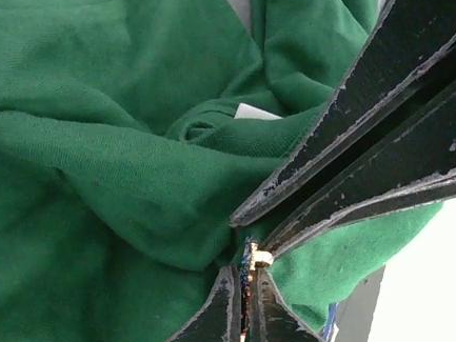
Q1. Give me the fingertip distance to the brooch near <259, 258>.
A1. That's about 1.8 centimetres.

